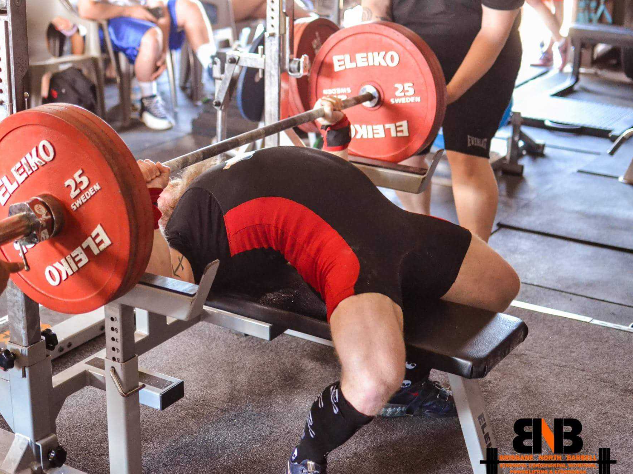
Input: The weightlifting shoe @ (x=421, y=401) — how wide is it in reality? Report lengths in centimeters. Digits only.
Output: 9.9
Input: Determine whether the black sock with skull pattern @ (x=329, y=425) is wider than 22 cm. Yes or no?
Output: No.
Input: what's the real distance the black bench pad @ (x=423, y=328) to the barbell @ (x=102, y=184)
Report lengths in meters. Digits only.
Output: 0.905
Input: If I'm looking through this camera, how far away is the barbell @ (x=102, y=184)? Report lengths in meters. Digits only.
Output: 2.475
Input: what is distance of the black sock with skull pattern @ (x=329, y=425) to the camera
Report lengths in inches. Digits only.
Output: 109.0
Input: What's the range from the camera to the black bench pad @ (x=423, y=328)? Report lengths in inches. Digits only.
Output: 112.5
